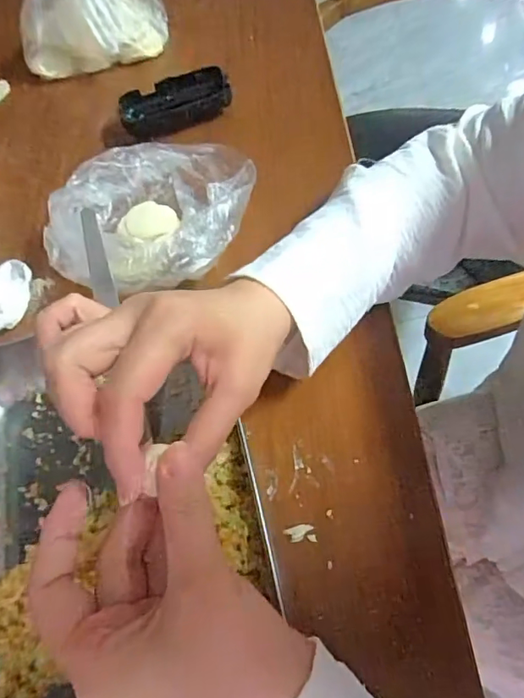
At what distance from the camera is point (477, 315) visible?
0.533 m

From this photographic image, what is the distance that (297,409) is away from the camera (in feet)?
1.129

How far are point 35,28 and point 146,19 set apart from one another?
0.122 m

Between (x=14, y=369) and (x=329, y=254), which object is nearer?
(x=329, y=254)

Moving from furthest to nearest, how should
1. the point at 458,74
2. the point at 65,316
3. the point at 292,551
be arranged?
the point at 458,74 > the point at 292,551 > the point at 65,316

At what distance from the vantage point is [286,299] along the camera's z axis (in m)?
0.295

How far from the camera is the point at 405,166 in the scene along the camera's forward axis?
0.368 meters

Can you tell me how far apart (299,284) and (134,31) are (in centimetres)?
46.1

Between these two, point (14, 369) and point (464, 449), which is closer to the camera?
point (14, 369)

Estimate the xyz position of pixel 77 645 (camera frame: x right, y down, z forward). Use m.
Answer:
(-0.069, 0.113, 0.195)

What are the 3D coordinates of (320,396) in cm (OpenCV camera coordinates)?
(4.1, 3.3, 34.8)

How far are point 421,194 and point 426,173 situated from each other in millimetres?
20

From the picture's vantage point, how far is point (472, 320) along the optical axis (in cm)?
53.1

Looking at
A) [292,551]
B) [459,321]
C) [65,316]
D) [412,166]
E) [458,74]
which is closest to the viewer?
[65,316]

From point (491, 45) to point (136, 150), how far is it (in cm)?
193.2

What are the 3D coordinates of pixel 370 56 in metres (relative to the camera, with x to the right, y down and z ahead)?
(0.386, -1.027, 1.799)

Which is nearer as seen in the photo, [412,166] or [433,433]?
[412,166]

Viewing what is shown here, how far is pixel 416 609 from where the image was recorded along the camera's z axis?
0.279 m

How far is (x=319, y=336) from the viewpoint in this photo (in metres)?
0.315

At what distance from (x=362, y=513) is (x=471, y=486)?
203 mm

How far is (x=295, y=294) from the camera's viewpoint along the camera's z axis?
29.7 centimetres

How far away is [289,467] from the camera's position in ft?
1.072

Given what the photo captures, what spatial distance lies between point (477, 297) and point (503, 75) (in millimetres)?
1839
